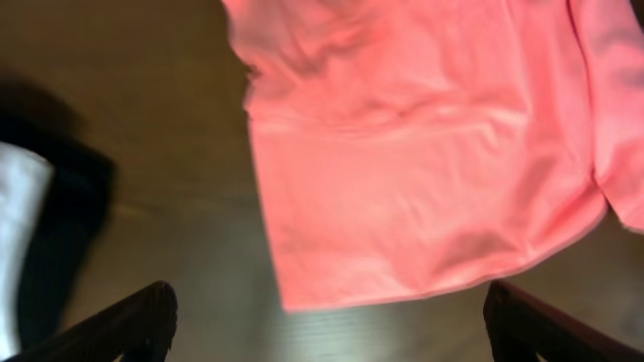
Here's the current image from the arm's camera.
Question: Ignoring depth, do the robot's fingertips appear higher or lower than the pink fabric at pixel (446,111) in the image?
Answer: Lower.

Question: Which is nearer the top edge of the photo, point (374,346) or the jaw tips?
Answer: The jaw tips.

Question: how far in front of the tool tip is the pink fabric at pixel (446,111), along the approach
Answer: 0.27 metres.

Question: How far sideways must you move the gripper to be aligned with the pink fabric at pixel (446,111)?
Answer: Right by 0.13 metres.

